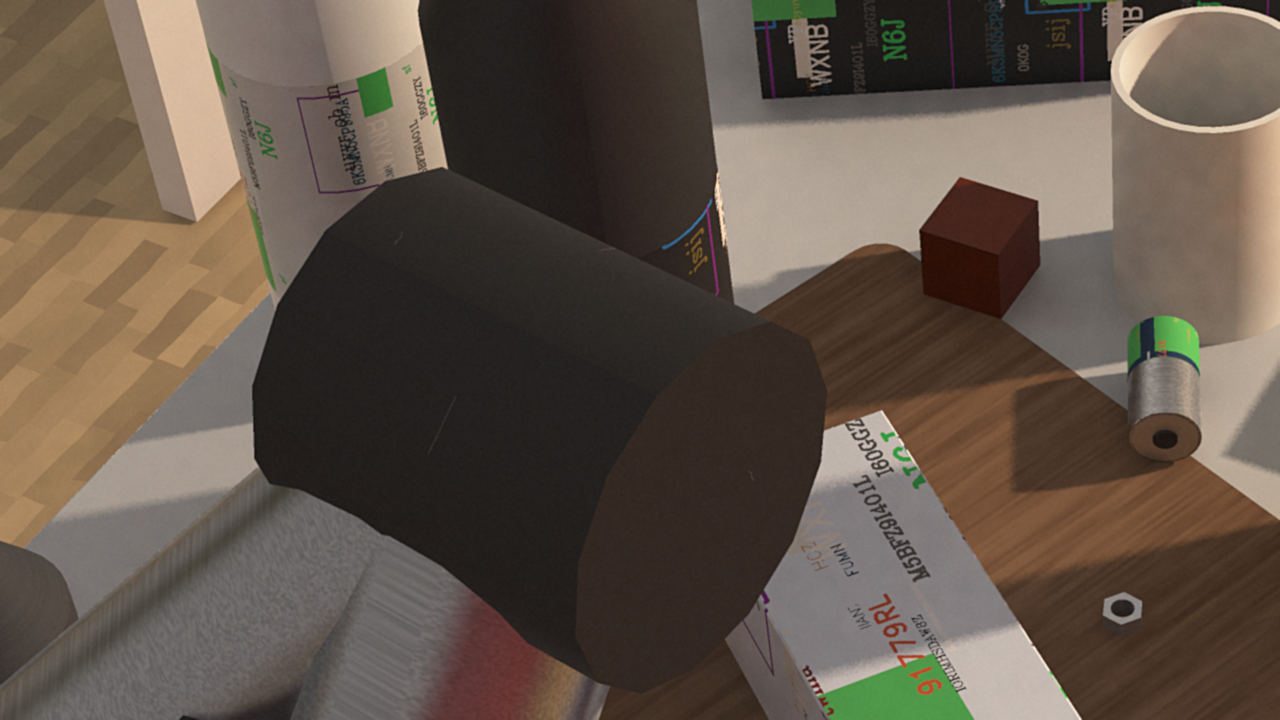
How far is the nut seen at <1120, 606> from me, looking through this camera, in centimeters? Round it. Digits only.

112

The surface at <310, 138> is how far from the block seen at <980, 247>, in centimeters? Round it. Digits only.

25

What distance separates the nut seen at <1120, 606> from the battery seen at <1164, 389>, in centimeters? Round it. Digits only.

9

Distance of the surface at <243, 461> relative to the surface at <861, 587>, in centimeters? Round it. Digits only.

28

Distance of the battery seen at <1164, 389> from the lens, in centimeters? Round it. Digits only.

116

